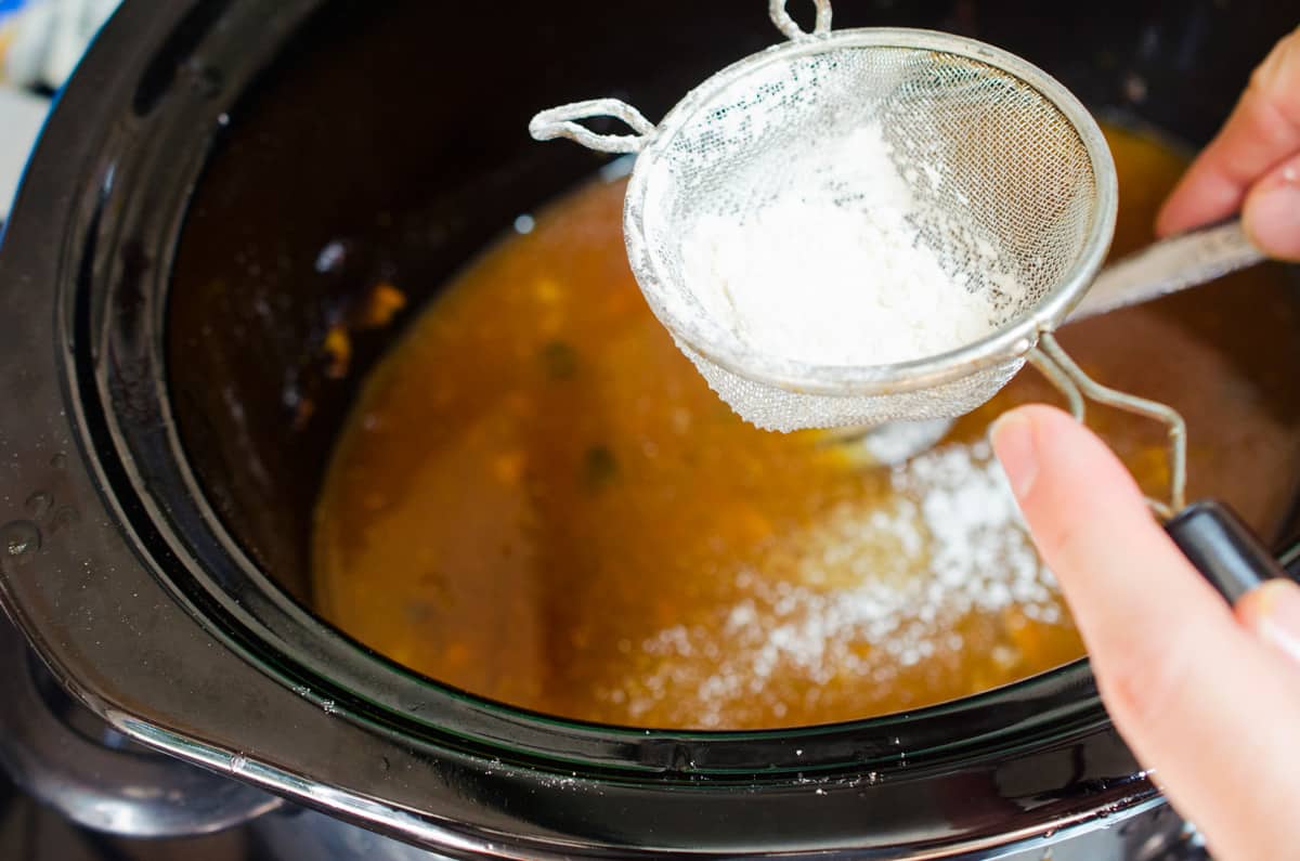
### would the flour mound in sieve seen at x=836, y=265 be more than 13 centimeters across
No.

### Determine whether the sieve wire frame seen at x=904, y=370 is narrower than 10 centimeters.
Yes.

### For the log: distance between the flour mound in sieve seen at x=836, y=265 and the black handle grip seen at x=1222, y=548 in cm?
9.0 centimeters.

